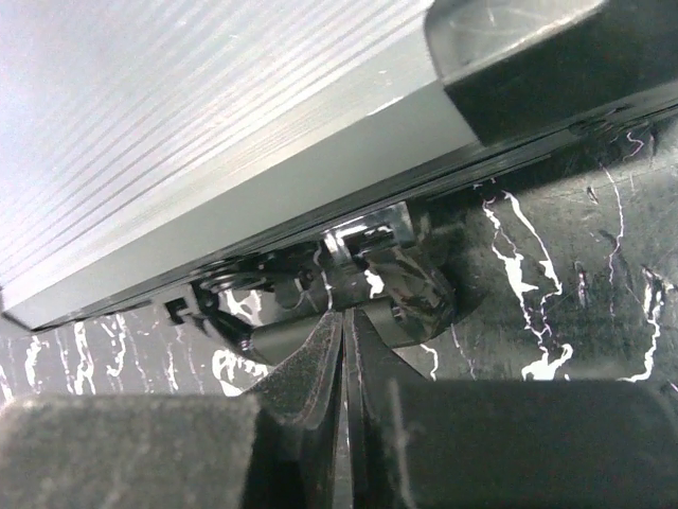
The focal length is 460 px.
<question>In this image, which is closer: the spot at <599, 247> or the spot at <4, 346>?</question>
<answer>spot at <599, 247></answer>
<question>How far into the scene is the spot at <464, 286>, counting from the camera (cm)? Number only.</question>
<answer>19.3</answer>
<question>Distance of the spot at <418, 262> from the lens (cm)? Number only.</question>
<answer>16.5</answer>
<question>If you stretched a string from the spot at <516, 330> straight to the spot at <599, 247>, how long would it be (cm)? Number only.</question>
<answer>4.5</answer>
